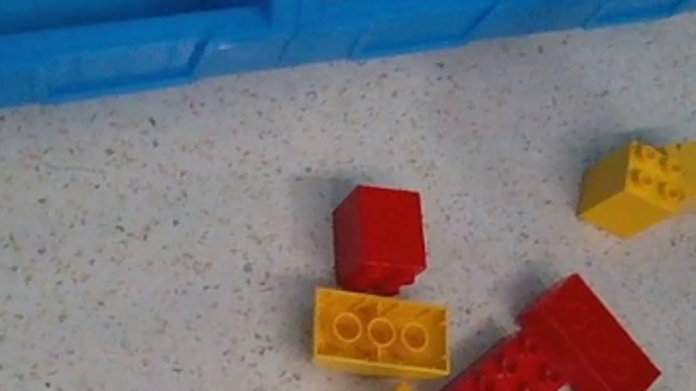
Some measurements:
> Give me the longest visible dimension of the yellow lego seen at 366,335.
6.2 cm
